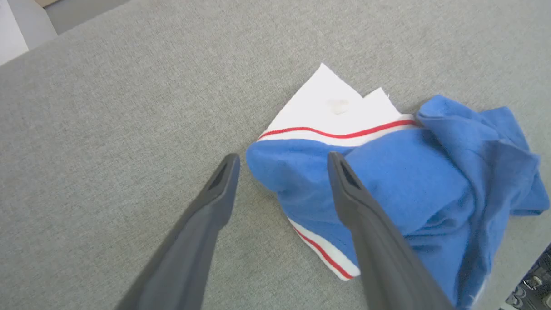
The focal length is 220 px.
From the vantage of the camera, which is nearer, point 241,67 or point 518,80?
point 241,67

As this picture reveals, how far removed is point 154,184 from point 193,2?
169mm

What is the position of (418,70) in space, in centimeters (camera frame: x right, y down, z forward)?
(14.6, -8.7, 21.9)

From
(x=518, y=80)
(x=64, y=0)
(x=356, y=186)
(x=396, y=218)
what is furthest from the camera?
(x=64, y=0)

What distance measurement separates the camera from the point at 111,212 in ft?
0.519

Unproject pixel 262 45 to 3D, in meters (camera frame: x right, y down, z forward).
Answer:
(-0.012, -0.101, 0.196)

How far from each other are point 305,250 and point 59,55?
26.2cm

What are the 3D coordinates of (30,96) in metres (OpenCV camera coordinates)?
(-0.196, -0.046, 0.164)

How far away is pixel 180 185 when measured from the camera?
0.550 ft

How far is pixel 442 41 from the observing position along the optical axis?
231 millimetres

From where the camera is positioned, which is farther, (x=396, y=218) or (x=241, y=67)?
(x=241, y=67)

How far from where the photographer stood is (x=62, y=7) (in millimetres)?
520

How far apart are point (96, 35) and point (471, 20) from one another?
403 millimetres

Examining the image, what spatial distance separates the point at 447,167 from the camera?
0.422ft

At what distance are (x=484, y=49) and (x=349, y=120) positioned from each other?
0.756 feet

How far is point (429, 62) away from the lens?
223 millimetres

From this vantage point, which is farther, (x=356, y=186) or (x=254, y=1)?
(x=254, y=1)

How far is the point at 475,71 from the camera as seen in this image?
23.4 centimetres

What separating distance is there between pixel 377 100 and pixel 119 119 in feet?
0.722

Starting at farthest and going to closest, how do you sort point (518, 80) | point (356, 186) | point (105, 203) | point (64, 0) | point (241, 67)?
point (64, 0)
point (518, 80)
point (241, 67)
point (105, 203)
point (356, 186)

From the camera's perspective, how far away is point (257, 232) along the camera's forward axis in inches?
6.78

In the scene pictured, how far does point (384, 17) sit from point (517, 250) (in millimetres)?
283

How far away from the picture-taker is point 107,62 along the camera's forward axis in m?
0.176
